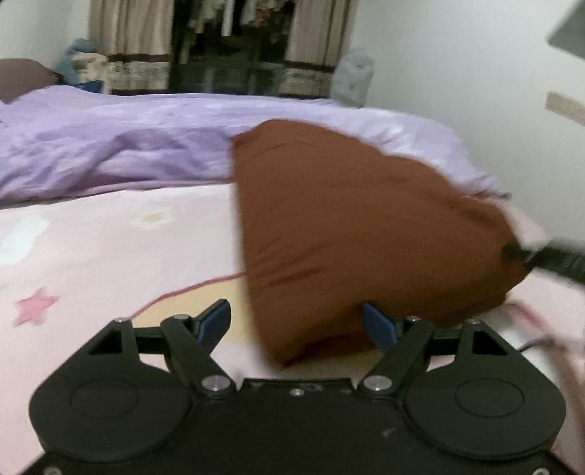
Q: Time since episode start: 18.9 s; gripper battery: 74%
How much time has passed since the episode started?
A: 18.9 seconds have passed since the episode started.
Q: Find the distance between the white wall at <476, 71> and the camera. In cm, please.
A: About 109 centimetres.
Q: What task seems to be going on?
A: Someone seems to be tidying or making a bed.
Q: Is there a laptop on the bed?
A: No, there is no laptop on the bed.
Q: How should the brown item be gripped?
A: Firmly, by a soft edge.
